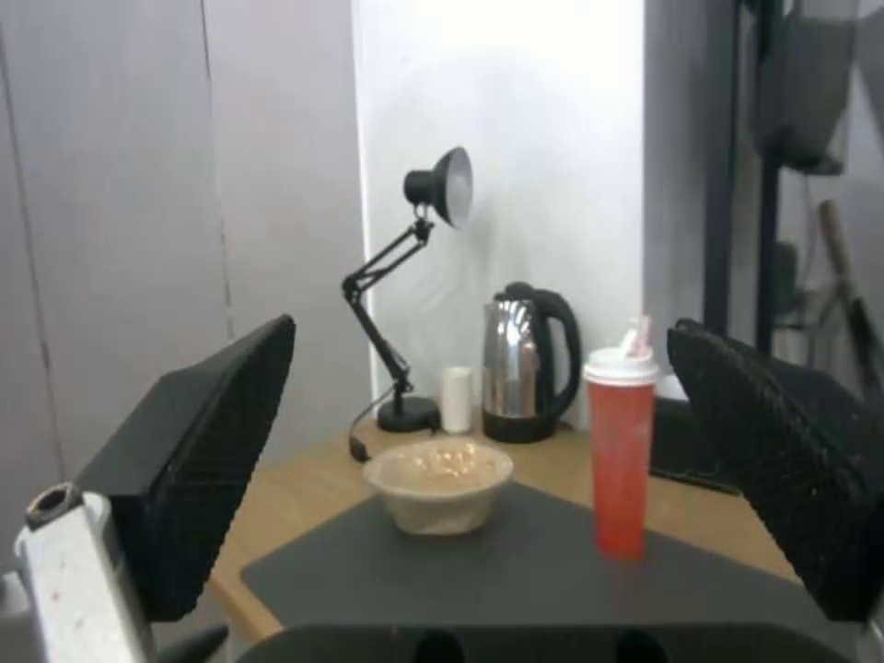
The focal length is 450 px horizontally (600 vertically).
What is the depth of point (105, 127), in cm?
102.4
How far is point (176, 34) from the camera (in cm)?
108.5
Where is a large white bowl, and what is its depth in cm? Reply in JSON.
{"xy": [428, 472], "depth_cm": 68.3}
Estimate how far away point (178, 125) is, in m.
1.103
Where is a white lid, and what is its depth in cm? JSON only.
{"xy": [606, 366], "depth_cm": 52.3}
